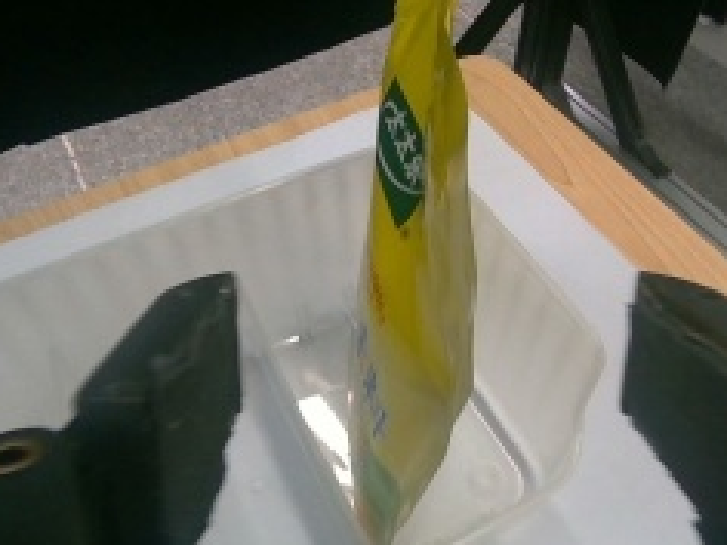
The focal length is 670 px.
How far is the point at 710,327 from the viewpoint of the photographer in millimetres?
79

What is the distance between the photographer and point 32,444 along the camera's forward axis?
0.218 feet

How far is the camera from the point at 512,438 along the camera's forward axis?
290 mm

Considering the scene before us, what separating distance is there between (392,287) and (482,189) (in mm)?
241

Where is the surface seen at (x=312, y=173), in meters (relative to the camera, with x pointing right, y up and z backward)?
(-0.021, 0.040, -0.274)

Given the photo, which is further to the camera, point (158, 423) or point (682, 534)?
point (682, 534)

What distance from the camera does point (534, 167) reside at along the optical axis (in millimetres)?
426

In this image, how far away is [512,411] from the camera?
0.289 m

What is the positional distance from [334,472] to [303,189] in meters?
0.120

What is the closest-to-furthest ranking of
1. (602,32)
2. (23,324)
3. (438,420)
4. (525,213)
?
(438,420), (23,324), (525,213), (602,32)

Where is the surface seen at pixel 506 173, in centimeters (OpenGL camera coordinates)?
(8.5, 5.8, -39.7)

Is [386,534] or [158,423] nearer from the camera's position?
[158,423]

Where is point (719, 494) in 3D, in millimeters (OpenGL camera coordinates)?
(41, -25, -75)

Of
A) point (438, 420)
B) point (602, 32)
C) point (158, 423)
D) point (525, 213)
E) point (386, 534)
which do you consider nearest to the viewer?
point (158, 423)

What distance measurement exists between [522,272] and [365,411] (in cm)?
9.4

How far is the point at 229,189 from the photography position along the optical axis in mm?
402

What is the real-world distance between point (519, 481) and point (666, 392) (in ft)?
0.698

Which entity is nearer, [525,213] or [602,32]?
[525,213]

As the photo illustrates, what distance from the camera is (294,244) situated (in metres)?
0.293

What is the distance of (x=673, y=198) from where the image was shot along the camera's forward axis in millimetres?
1242

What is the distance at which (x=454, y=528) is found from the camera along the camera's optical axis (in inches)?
10.63

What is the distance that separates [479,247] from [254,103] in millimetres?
1291

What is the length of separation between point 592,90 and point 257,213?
52.19 inches
